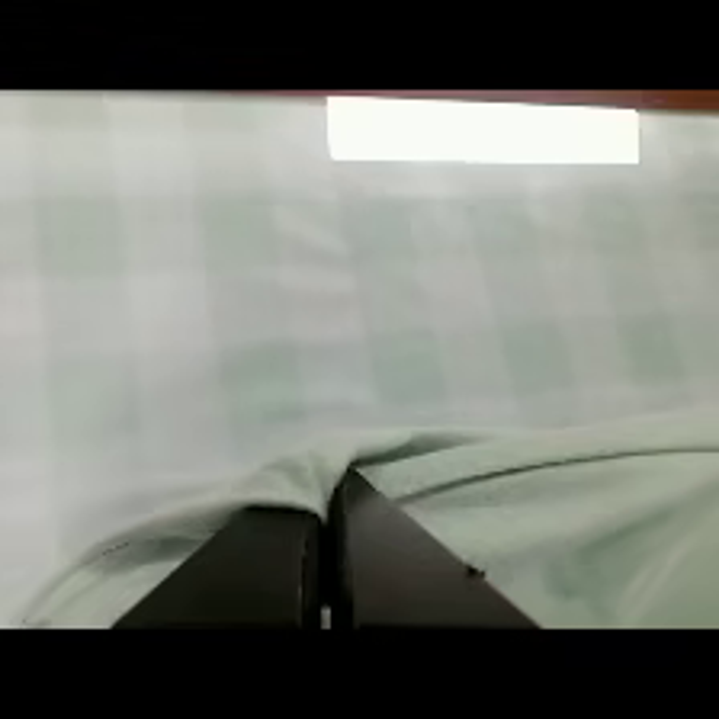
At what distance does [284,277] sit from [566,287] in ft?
0.55

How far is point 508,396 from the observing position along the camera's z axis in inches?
16.02

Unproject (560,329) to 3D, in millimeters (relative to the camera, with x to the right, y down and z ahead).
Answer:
(126, -24, 431)

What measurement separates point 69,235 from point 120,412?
0.09 meters

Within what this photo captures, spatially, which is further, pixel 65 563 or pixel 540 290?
pixel 540 290

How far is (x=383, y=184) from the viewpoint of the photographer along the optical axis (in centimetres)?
42.8

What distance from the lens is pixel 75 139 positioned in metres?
0.38

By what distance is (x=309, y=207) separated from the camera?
16.12 inches

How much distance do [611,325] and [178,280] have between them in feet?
0.80

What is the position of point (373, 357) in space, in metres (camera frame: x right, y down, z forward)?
(0.020, -0.007, 0.391)

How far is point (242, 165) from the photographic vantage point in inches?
15.98

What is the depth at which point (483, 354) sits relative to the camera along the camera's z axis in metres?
0.41

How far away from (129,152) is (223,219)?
0.06 m

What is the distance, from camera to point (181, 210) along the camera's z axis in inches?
15.25

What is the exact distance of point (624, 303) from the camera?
450 mm

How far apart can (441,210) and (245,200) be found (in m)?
0.11

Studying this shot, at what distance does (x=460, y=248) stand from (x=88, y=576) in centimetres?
25.5

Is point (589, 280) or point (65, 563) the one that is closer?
point (65, 563)

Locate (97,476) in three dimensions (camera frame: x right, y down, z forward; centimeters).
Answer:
(-10.3, 4.5, 33.4)

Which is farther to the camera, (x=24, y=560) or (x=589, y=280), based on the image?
(x=589, y=280)

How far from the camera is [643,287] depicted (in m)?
0.46
